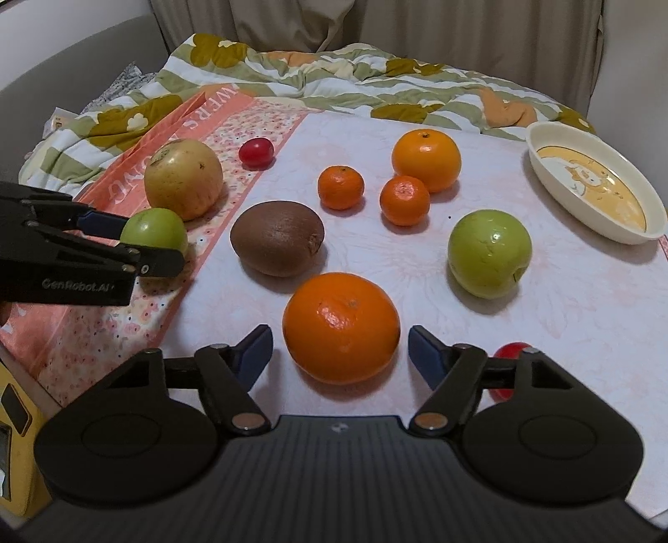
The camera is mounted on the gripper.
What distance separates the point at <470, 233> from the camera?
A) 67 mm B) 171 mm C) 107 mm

B) 171 mm

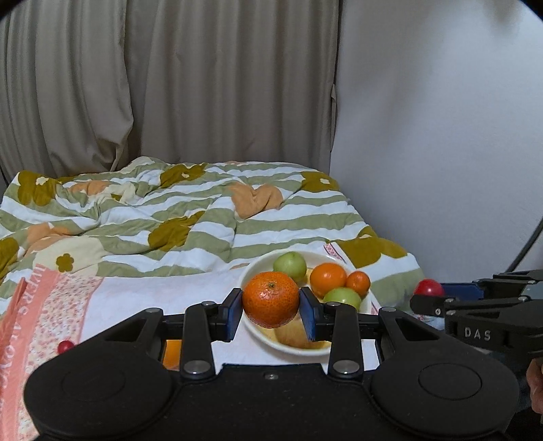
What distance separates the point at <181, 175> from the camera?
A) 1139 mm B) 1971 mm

A) 1139 mm

